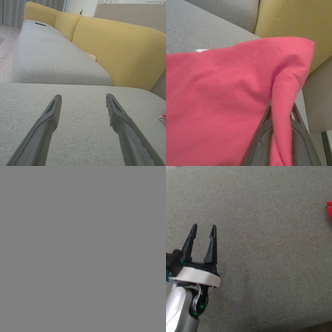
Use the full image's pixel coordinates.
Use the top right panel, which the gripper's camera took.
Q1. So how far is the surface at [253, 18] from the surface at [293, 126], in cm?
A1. The distance is about 58.2 centimeters.

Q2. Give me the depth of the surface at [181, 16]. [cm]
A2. Roughly 32.9 centimeters.

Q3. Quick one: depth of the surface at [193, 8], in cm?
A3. 37.5 centimeters.

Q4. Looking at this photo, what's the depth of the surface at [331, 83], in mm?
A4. Somewhere near 487 millimeters.

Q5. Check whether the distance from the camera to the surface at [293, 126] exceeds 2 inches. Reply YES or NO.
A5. YES

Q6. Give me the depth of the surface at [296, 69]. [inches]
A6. About 3.6 inches from the camera.

